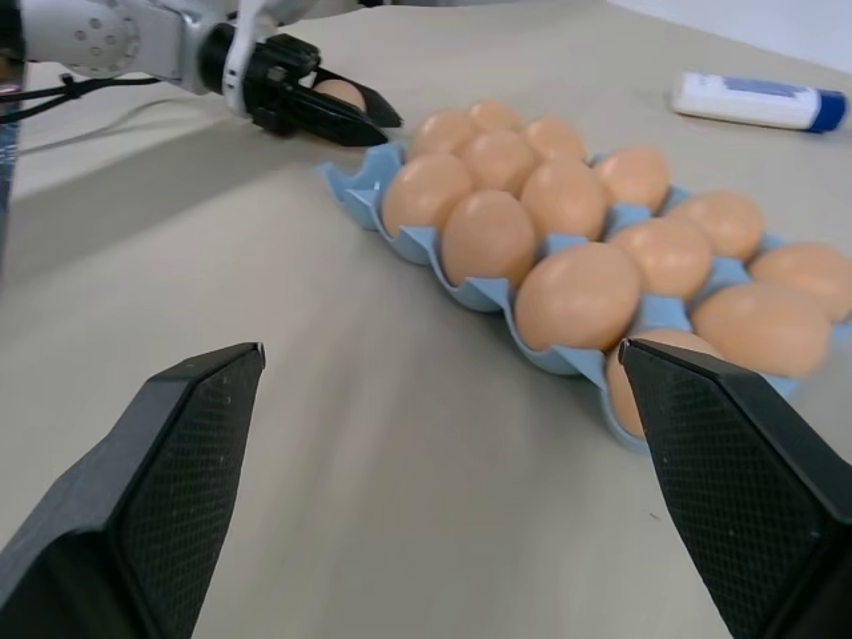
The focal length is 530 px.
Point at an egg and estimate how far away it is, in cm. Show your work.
Pixel: (578, 298)
Endpoints: (517, 296), (639, 296)
Span in the image = 639 - 517 = 122 px
Actual span ≈ 4.7 cm
Depth = focal length × actual span / span in the image = 530 × 4.7 / 122 = 20.4 cm
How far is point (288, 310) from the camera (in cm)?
25.0
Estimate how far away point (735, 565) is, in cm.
6.9
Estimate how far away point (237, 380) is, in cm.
9.0
